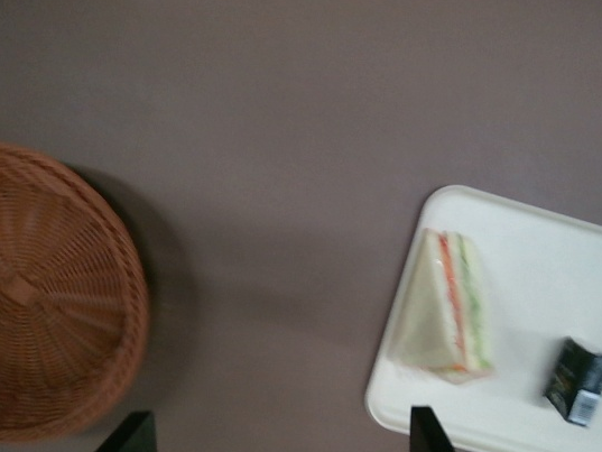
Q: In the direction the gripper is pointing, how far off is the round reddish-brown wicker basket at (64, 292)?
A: 11.2 inches
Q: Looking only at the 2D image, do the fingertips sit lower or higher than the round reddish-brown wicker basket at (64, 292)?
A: Lower
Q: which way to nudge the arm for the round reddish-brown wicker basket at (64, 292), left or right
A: Left
